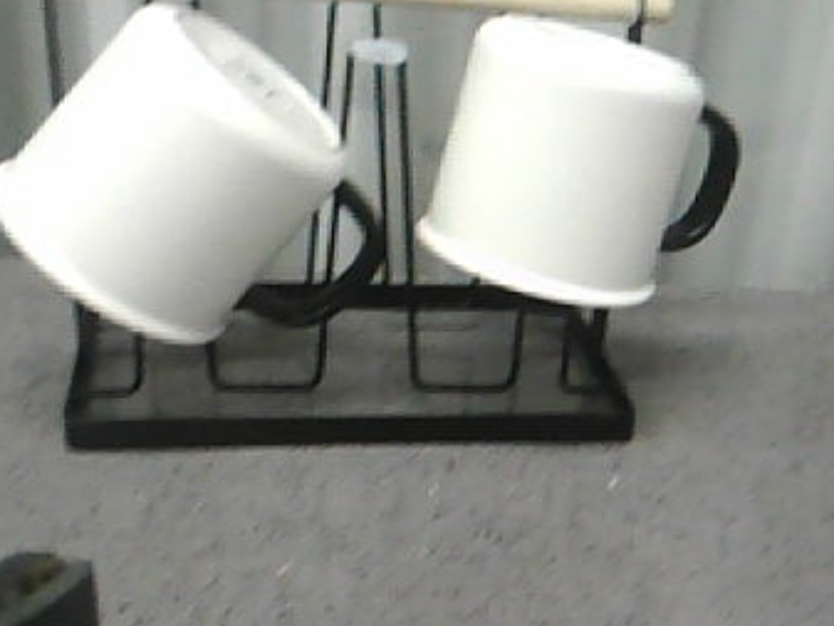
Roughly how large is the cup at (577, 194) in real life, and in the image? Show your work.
Real size ≈ 9.4 cm
Edges: (547, 297), (624, 42)
Apparent size = √((624 − 547)² + (297 − 42)²) = 266 px
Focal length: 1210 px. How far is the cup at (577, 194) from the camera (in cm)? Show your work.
Depth = focal length × real size / apparent size = 1210 × 9.4 / 266 = 42.8 cm
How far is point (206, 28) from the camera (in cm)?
42.7
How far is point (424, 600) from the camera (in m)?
0.416
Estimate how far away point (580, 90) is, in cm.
41.2
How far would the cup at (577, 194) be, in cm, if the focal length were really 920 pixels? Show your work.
Depth = focal length × real size / apparent size = 920 × 9.4 / 266 = 32.5 cm
